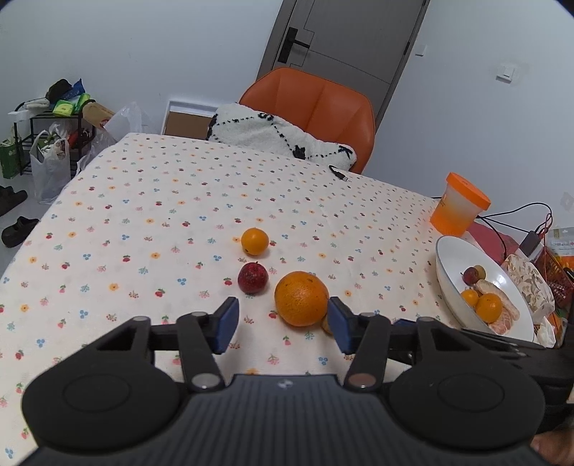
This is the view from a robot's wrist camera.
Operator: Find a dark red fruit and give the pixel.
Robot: (x=253, y=278)
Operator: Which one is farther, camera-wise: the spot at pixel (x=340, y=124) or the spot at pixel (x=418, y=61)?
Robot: spot at pixel (x=418, y=61)
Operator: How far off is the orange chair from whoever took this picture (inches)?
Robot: 34.2
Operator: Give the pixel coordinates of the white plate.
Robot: (x=456, y=258)
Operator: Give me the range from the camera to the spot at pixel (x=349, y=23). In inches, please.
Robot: 47.4
